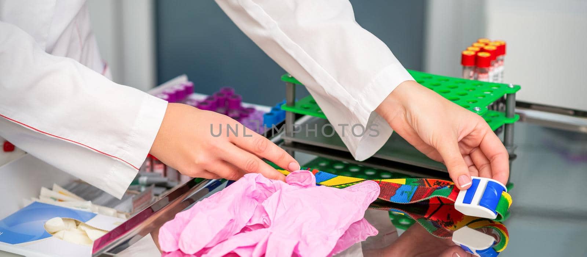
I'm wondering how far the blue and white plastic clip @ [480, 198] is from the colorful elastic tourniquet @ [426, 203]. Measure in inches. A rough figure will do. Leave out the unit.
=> 3
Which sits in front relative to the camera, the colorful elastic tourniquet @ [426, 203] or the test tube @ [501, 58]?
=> colorful elastic tourniquet
